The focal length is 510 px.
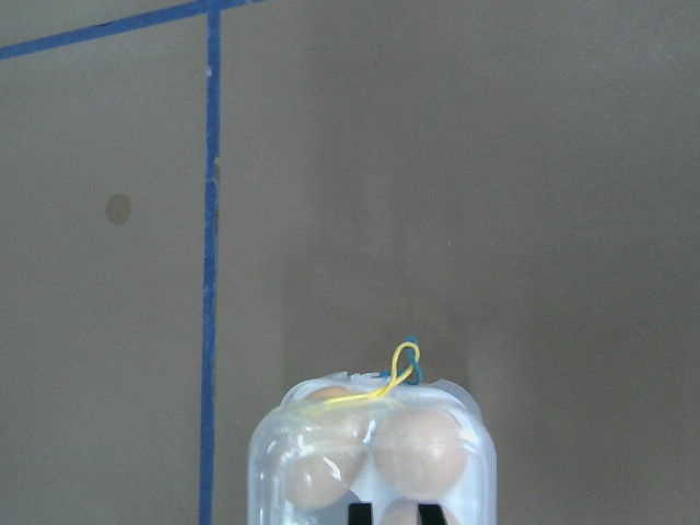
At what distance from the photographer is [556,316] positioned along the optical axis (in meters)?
0.26

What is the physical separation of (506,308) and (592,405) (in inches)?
2.41

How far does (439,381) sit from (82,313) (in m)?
0.26

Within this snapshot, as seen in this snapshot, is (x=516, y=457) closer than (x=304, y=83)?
Yes

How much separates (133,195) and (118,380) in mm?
128

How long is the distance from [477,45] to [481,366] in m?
0.17

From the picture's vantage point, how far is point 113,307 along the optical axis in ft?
1.15

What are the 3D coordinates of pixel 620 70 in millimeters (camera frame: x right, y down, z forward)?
(132, -93, 247)

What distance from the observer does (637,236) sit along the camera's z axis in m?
0.24

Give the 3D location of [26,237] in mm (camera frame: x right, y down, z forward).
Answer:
(-246, -17, 383)

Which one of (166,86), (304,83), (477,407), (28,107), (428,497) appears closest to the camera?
(428,497)

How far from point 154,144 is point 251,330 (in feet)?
0.47

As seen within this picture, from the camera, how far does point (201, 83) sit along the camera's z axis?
1.083 feet

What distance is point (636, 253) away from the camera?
0.798ft

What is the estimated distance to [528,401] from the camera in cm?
25.8

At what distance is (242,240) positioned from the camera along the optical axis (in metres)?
0.32

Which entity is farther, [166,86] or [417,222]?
[166,86]

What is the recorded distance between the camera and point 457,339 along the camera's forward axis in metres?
0.27

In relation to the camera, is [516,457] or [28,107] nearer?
[516,457]

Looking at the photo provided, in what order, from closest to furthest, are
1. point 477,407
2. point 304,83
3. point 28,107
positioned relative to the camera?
point 477,407 → point 304,83 → point 28,107

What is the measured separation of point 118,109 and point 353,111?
0.576 feet

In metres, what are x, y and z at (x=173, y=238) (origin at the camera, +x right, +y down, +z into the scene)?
(-0.118, -0.014, 0.334)

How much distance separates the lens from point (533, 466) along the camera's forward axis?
0.26 m
